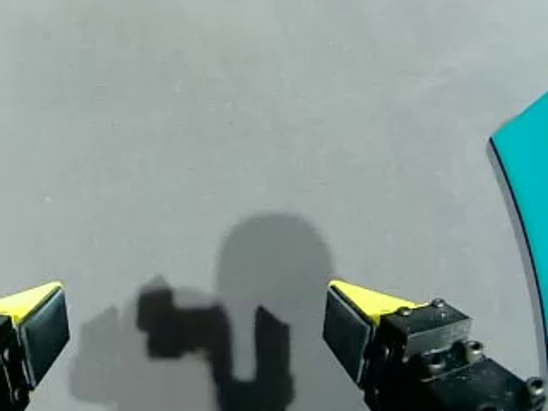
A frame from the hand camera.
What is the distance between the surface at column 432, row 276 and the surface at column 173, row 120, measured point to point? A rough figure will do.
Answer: Approximately 0.22m.
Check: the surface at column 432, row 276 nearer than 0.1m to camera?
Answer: Nope.
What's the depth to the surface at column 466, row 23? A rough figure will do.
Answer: Approximately 0.32m.
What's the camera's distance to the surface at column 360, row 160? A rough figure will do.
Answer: Approximately 0.26m.
